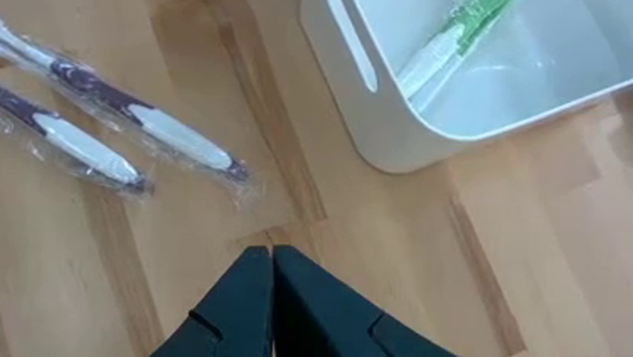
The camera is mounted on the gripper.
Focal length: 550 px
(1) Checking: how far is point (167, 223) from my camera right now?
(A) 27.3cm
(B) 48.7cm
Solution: A
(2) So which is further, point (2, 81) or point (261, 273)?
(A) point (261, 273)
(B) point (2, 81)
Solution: B
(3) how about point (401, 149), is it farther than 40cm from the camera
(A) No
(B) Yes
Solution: A
